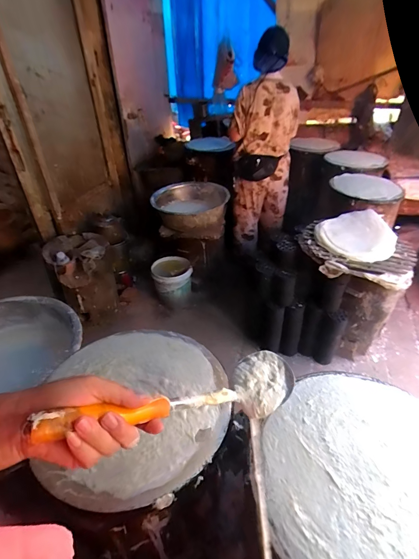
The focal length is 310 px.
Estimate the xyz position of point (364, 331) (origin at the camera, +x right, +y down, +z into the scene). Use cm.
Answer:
(79.3, 26.8, 158.5)

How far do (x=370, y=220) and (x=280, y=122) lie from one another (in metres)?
0.830

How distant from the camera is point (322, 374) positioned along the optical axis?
63.8cm

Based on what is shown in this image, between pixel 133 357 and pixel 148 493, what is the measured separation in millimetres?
265

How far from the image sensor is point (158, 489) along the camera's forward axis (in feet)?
1.568

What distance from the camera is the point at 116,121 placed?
8.373 ft

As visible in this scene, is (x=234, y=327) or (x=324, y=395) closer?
(x=324, y=395)

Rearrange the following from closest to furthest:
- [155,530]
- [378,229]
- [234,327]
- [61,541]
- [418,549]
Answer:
[61,541] → [418,549] → [155,530] → [378,229] → [234,327]

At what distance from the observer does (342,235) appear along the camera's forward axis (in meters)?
1.471

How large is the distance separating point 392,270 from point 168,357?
109.6 centimetres

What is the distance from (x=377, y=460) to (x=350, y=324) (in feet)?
3.861

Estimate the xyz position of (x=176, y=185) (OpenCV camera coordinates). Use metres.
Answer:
(-0.234, -0.666, 2.193)

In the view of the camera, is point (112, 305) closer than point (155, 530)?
No

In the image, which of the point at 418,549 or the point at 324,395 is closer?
the point at 418,549

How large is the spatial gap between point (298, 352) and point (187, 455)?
4.277ft

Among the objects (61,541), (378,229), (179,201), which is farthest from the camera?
(179,201)

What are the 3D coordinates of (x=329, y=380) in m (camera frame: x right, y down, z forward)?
(0.242, 0.202, 0.621)

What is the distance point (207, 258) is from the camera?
211.8cm

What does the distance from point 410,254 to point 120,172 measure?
7.407 feet

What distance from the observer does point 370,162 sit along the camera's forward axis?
1.924 m

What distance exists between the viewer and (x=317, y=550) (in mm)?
408

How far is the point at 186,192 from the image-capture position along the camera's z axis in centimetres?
223.9

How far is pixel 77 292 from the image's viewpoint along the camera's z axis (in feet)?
5.877
